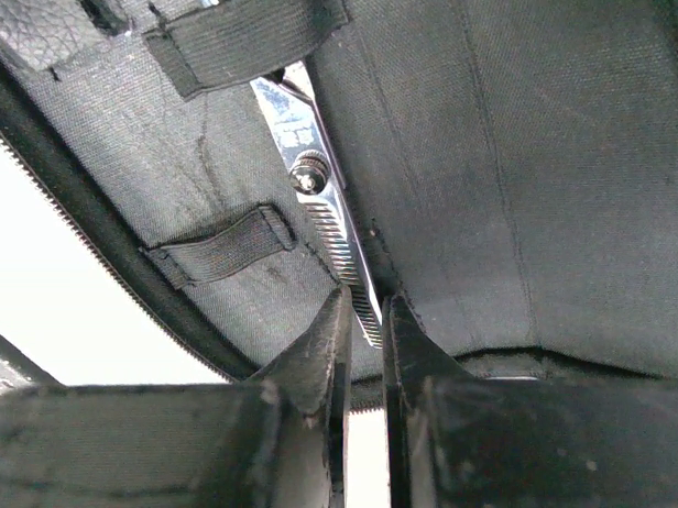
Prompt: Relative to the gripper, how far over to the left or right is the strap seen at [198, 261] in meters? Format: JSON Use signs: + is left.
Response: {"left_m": 0.050}

